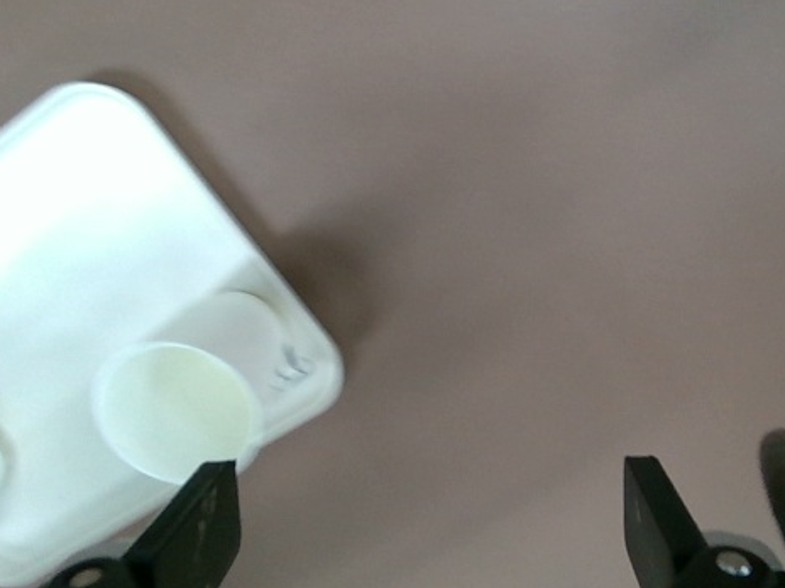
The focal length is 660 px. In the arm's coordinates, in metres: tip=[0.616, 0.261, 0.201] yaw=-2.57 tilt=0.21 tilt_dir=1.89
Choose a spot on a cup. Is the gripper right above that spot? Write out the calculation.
Cup: at (175, 401)
Spot straight below the gripper: (469, 225)
Error right in the image ≈ -0.137 m
Error up in the image ≈ -0.063 m
Image right, in the arm's axes = (cos(yaw), sin(yaw)) = (cos(-2.57), sin(-2.57)) = (-0.841, -0.541)
Image up, in the arm's axes = (-sin(yaw), cos(yaw)) = (0.541, -0.841)
Move = error right · image right + error up · image up = -0.137 · (-0.841, -0.541) + (-0.063) · (0.541, -0.841) = (0.081, 0.127) m
Target = tip + move = (0.616, 0.261) + (0.081, 0.127) = (0.697, 0.388) m
Length of the move = √(0.081² + 0.127²) = 0.151 m
Lined up (within 0.02 m)? 0.151 ≥ 0.02, so no
